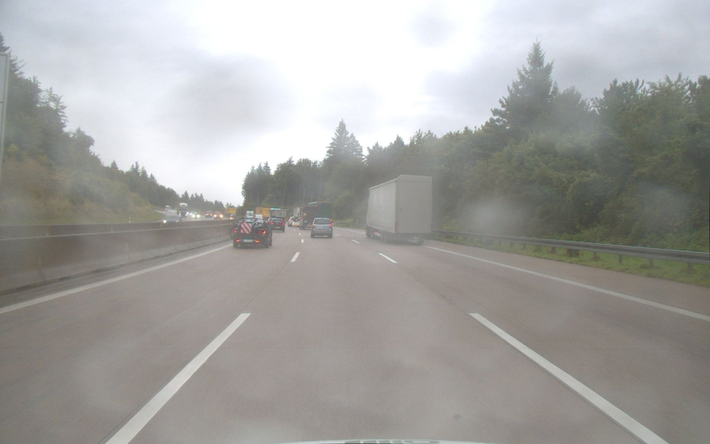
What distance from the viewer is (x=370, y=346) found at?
7489 mm

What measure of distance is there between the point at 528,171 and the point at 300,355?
120ft

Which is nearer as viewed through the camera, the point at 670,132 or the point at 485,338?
the point at 485,338

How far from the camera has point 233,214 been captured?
2831 centimetres

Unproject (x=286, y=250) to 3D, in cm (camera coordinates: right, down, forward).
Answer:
(-356, 148, 2867)

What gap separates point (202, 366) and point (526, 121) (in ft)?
191

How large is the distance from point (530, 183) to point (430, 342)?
37297mm

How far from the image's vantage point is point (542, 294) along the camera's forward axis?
41.6 ft

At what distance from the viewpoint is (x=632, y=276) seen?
17047mm

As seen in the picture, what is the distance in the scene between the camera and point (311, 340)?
7824mm

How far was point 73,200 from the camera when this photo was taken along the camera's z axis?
1425cm

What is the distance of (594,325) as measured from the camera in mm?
8993

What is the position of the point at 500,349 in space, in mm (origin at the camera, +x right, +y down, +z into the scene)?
(1710, 1524, 7280)

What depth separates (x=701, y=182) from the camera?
24849 mm

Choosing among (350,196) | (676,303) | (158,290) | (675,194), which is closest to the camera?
(676,303)

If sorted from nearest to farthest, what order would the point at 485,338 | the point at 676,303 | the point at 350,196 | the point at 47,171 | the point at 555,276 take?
the point at 485,338
the point at 676,303
the point at 47,171
the point at 555,276
the point at 350,196

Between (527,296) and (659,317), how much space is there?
3.01 meters

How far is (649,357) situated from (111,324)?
727 cm

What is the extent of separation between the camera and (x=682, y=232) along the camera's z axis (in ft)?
81.4

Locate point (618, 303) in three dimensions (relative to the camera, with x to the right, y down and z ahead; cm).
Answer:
(493, 154, 1142)

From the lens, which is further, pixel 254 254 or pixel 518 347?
pixel 254 254

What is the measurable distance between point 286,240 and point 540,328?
2101 centimetres
